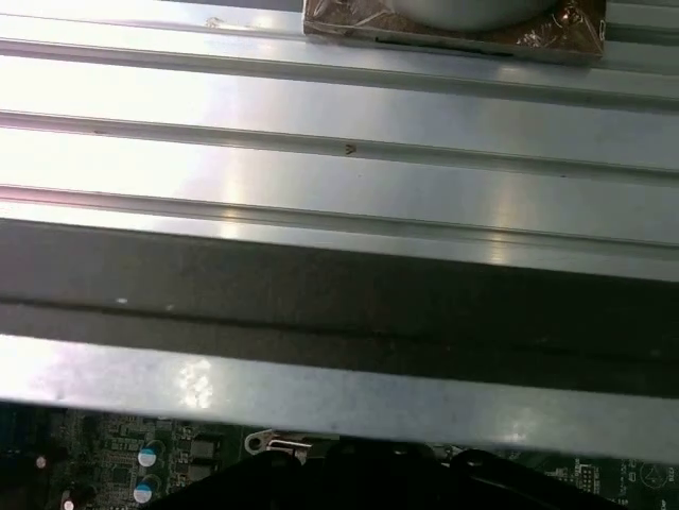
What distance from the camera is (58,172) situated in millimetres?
219

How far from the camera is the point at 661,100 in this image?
0.746 feet

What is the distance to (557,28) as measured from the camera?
22.0cm

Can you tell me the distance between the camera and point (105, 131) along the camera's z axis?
0.22 m

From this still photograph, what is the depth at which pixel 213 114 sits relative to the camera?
22.4 cm

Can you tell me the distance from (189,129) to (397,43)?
0.400 ft

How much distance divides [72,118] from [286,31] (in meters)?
0.12

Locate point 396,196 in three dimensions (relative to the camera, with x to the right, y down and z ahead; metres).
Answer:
(0.031, -0.034, 0.222)

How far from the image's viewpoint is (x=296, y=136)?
22.4 cm

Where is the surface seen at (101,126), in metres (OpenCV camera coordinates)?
(-0.126, -0.071, 0.224)

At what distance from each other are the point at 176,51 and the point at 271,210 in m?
0.10

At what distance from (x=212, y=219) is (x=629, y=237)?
0.22 m

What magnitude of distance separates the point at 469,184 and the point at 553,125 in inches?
2.26

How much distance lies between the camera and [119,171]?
0.721ft

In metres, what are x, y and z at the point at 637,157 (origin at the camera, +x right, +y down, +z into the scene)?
(0.162, -0.055, 0.225)

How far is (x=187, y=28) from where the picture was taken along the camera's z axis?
228mm

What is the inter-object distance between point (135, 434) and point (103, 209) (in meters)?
0.11

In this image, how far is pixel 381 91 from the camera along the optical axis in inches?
8.92
